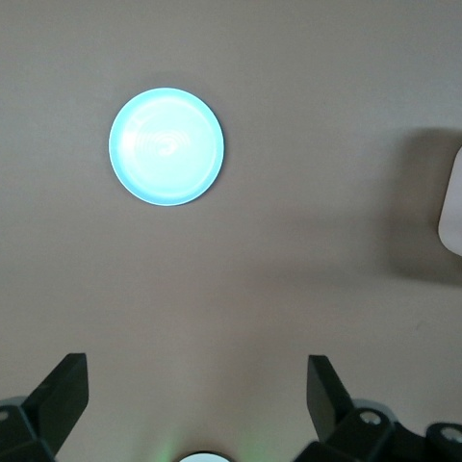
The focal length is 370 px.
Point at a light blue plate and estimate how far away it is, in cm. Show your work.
Position in the image: (166, 140)
Endpoints: (166, 88), (166, 205)
Size in the image = 205 − 88 = 117 px
Physical size ≈ 18.6 cm
Depth = focal length × physical size ÷ size in the image = 370 × 18.6 ÷ 117 = 58.8 cm
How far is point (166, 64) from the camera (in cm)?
59.3
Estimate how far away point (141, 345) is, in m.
0.677
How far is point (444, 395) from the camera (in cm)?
68.6
